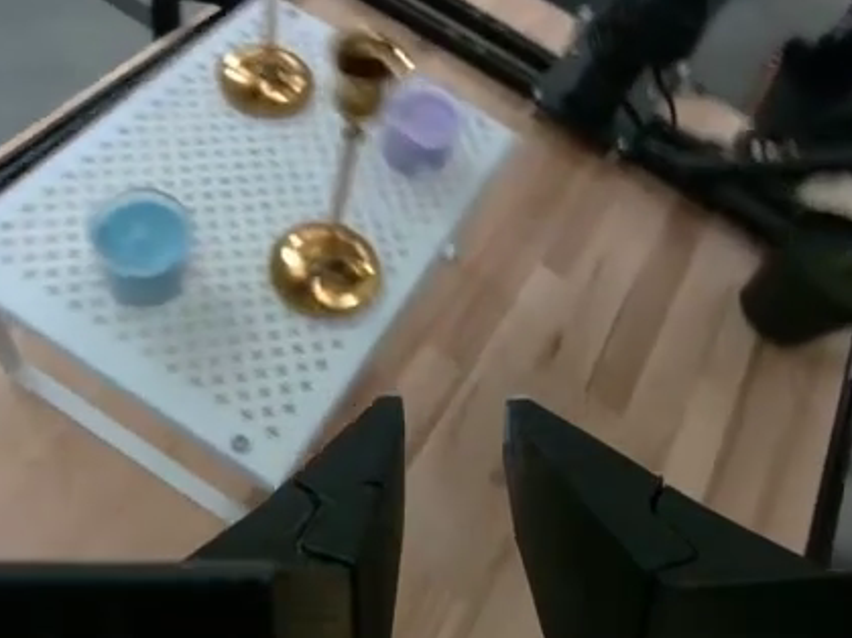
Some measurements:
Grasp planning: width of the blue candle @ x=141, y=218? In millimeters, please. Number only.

48

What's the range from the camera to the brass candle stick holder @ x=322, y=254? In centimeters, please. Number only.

39.7

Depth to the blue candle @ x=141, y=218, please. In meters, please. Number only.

0.351

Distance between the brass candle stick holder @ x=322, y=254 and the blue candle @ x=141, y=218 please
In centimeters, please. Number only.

10.4

